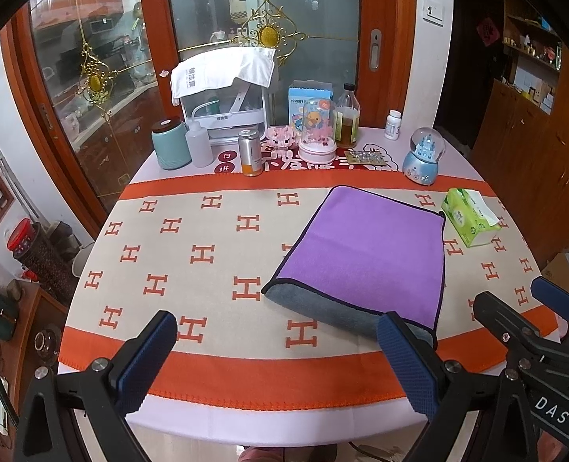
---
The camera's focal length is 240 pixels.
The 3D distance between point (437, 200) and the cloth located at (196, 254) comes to 58.8 centimeters.
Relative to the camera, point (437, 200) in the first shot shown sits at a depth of 54.1 centimeters.
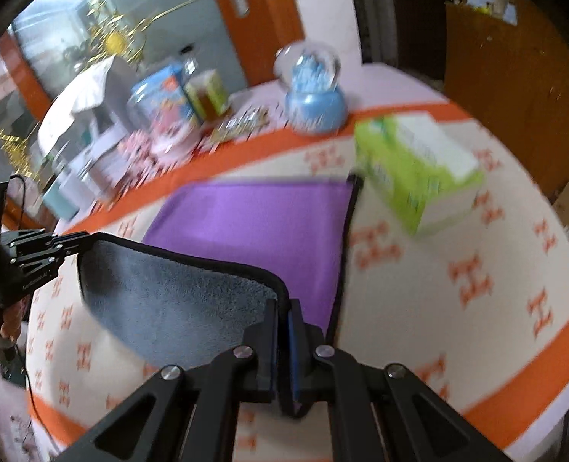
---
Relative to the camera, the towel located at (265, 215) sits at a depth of 27.1 centimeters.
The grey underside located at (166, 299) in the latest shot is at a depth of 17.1 centimeters.
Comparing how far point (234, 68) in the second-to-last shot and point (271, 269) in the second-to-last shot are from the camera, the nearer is point (271, 269) in the second-to-last shot.
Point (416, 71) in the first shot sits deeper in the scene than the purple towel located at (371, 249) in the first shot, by 20.7 centimeters.
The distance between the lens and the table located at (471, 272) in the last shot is 18.0 centimeters.
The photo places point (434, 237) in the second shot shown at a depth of 21.3 centimeters.
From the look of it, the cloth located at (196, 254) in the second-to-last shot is 44.3 centimeters from the camera.
